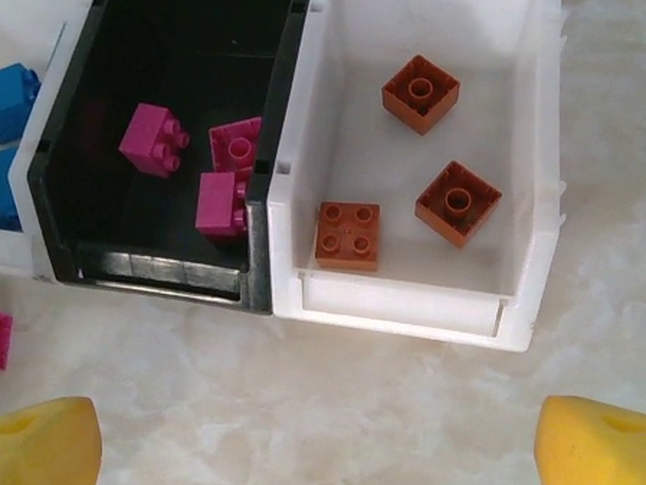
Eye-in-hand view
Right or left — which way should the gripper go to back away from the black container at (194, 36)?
right
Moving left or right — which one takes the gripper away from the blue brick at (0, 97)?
right
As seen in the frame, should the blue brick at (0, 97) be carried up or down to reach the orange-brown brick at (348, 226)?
down
